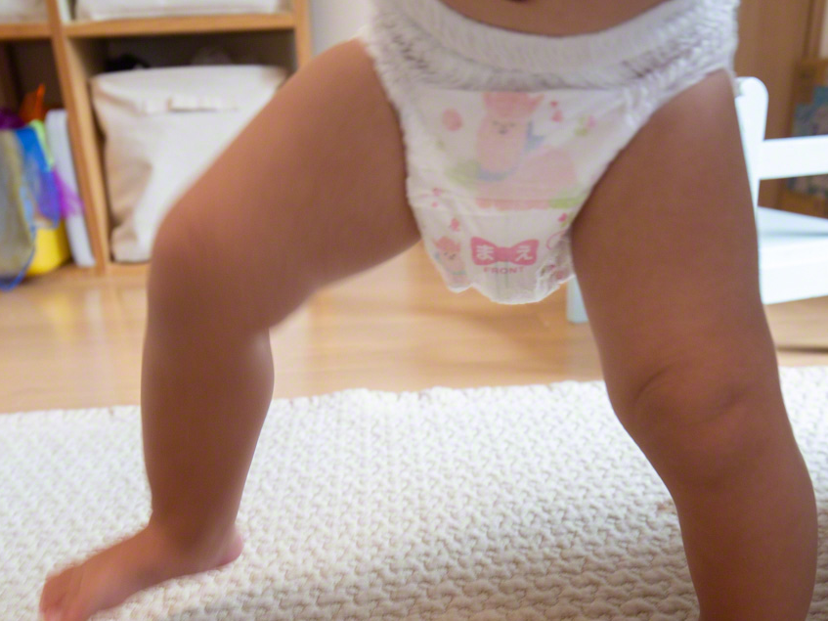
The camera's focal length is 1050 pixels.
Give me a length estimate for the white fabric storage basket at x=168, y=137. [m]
Best guess, 0.34 meters.
